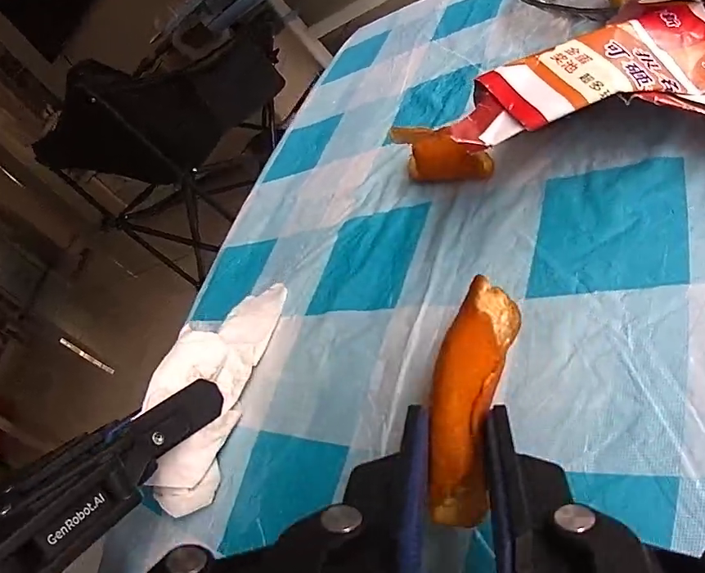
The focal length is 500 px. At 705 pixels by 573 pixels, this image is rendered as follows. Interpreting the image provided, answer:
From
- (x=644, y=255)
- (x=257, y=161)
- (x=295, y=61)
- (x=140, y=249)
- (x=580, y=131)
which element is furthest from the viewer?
(x=140, y=249)

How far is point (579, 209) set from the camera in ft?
0.538

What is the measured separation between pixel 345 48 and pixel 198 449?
0.373 metres

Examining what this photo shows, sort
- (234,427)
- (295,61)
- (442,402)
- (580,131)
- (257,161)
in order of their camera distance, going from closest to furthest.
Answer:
(442,402), (580,131), (234,427), (295,61), (257,161)

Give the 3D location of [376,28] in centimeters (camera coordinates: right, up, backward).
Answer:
(1.3, 23.9, -42.5)

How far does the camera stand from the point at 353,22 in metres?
1.503

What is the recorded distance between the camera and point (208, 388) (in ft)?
0.691

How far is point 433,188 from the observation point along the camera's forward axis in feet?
0.740

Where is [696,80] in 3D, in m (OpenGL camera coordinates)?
(0.114, 0.074, -0.133)

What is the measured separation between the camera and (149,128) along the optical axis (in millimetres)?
936

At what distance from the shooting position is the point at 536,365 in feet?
0.465

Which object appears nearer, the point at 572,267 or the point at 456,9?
the point at 572,267

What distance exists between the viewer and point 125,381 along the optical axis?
1.646 metres

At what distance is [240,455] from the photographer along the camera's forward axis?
20.8 centimetres

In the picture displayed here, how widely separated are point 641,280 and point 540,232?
0.046 meters

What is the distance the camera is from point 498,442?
0.097m

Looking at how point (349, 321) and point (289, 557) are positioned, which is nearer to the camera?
point (289, 557)

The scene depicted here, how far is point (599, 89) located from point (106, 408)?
1.914 meters

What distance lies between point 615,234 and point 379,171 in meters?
0.146

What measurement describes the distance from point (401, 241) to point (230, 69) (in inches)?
37.44

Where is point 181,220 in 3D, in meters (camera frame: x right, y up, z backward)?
(-0.676, 0.253, -1.877)

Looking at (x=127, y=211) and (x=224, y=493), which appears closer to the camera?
(x=224, y=493)

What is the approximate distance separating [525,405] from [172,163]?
3.221 ft
